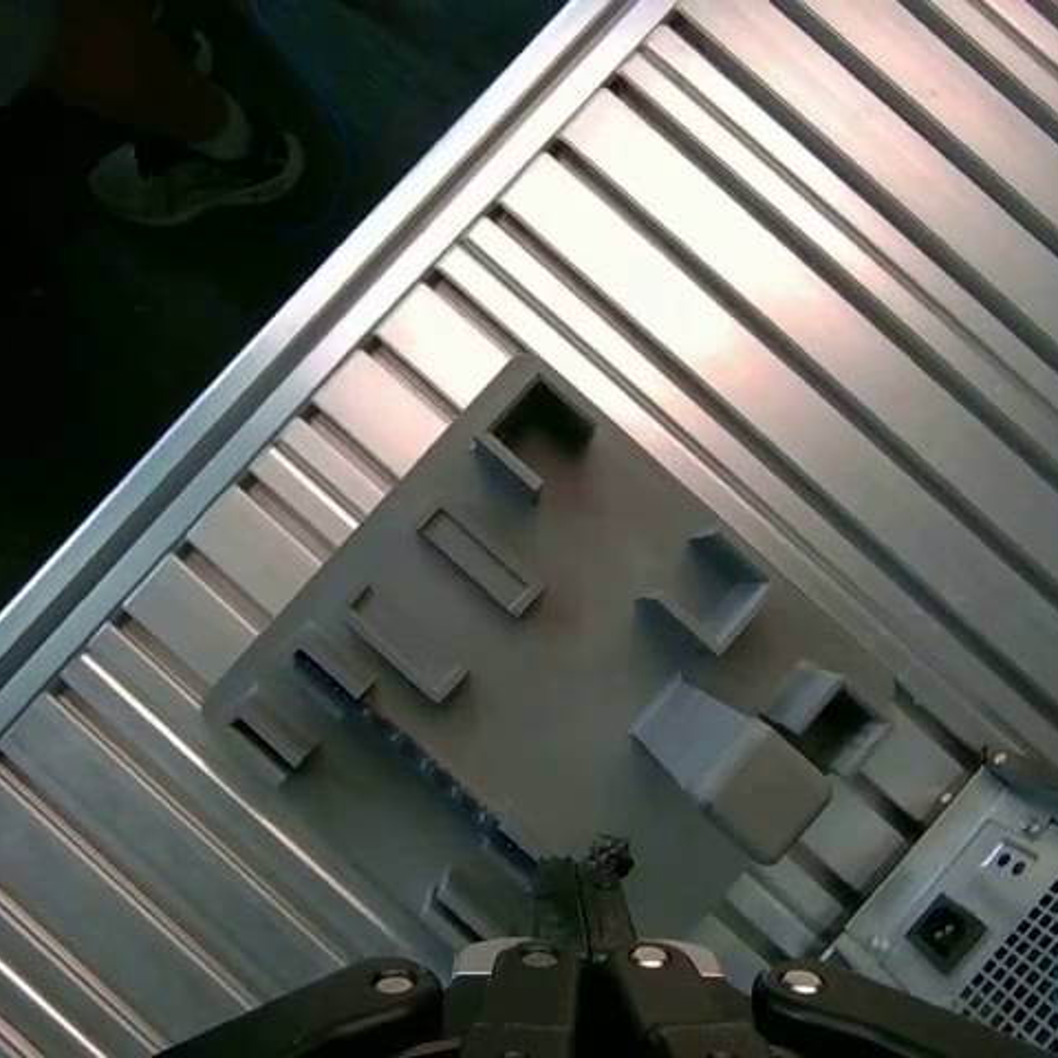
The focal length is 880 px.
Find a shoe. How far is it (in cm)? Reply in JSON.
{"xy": [157, 186], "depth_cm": 118.5}
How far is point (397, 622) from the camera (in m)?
0.358
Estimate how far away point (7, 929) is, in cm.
36.4
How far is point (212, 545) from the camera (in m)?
0.373
